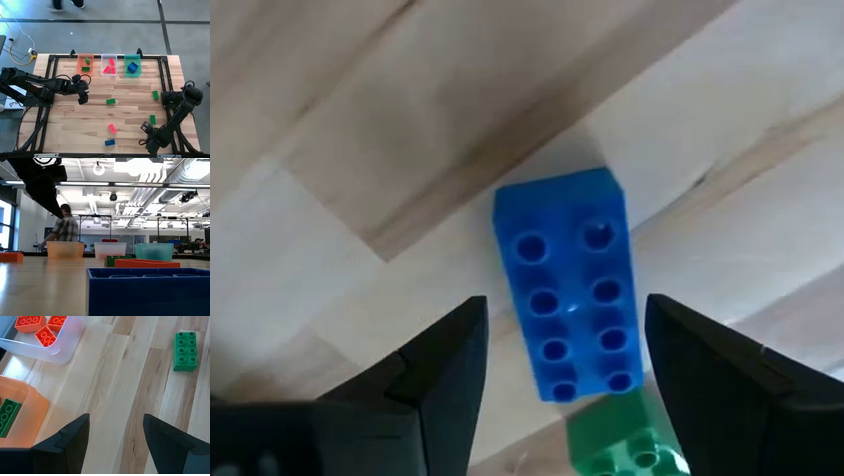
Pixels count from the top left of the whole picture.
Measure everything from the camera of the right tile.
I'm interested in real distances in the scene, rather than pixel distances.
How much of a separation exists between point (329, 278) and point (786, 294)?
142 mm

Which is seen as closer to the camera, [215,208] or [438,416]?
[438,416]

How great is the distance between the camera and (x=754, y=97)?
107 millimetres

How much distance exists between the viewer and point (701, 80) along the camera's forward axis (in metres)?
0.104

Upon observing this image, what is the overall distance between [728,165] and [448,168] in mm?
75

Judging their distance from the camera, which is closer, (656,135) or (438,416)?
(438,416)

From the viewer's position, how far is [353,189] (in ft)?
0.379

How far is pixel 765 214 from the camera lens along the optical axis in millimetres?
122

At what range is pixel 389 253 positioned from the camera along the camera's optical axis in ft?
0.407

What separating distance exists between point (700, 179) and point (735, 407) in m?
0.067

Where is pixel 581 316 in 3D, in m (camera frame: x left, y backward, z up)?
(-0.014, -0.111, -0.020)

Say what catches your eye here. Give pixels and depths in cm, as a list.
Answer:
- blue block [571,311]: 11.0 cm

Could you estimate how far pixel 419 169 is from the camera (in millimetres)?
114

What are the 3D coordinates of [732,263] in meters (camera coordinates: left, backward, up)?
(-0.062, -0.129, -0.008)

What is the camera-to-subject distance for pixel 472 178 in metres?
0.115

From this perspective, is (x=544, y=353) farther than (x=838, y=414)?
Yes

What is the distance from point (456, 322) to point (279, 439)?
0.053 metres

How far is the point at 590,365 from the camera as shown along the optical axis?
0.119 meters
